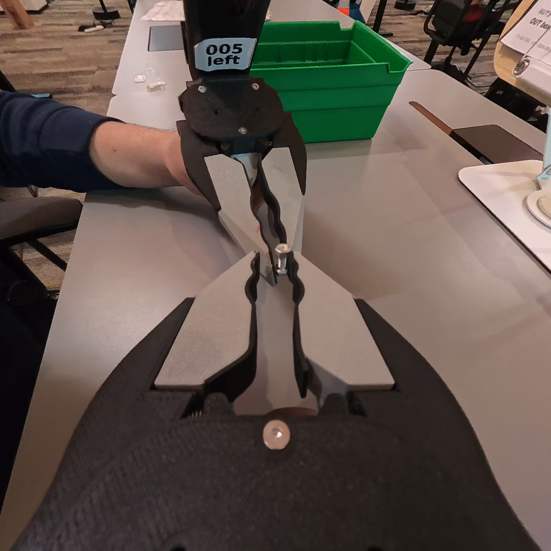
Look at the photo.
Q: Which object lies further away from the lens, the stand located at (500, 190) or the bolt located at (282, 258)?
A: the bolt
B: the stand
A: B
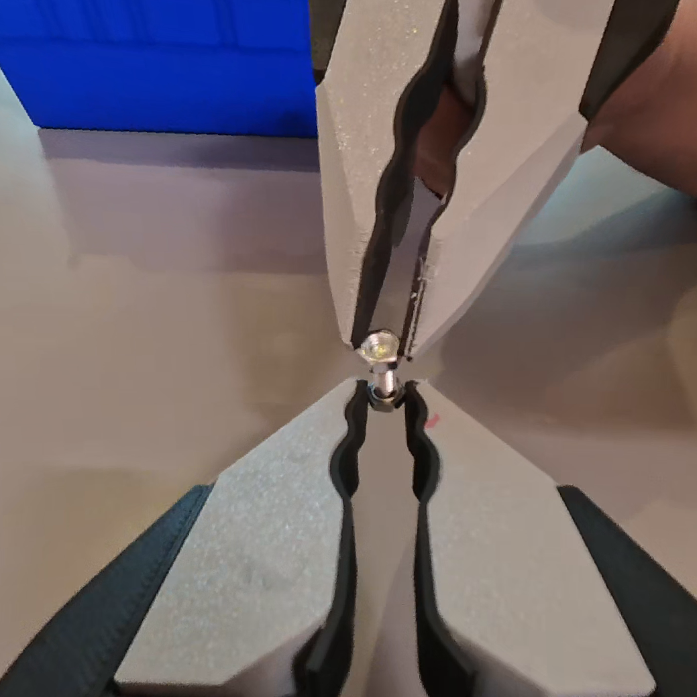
Q: Which object lies further away from the lens, the grey table located at (24, 347) or pixel (397, 614)?
A: pixel (397, 614)
B: the grey table located at (24, 347)
A: B
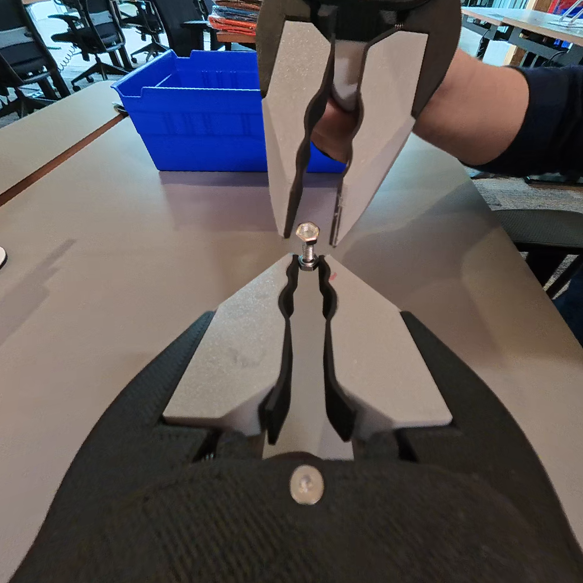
Q: Which object lies further away from the lens, the table located at (114, 237) or pixel (280, 270)?
A: the table located at (114, 237)
B: pixel (280, 270)
A: A
